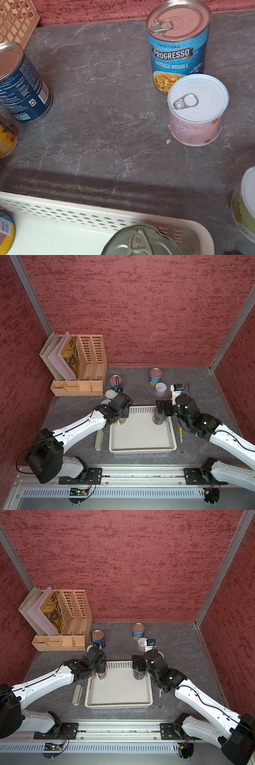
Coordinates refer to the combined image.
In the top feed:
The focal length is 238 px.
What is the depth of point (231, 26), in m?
0.444
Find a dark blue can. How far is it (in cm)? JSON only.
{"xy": [17, 88], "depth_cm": 38.5}
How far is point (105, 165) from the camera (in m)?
0.368
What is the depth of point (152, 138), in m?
0.371
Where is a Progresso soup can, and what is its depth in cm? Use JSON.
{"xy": [178, 45], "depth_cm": 31.1}
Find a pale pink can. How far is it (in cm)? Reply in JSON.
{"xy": [197, 110], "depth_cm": 30.6}
